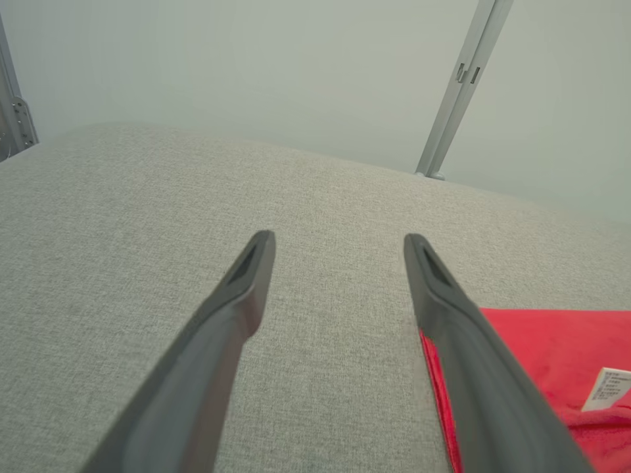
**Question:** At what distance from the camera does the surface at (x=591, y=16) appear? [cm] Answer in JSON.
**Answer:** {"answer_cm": 56.5}

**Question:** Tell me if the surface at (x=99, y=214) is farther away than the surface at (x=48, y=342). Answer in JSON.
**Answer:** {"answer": true}

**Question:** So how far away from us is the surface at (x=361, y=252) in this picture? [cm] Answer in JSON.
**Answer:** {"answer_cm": 28.3}

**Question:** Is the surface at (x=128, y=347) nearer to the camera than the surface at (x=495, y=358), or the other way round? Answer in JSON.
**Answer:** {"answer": "surface at (x=495, y=358)"}

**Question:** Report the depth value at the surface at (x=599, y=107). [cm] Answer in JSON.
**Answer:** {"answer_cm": 66.5}

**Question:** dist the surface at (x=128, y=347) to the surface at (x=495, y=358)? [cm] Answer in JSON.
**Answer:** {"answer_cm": 19.9}

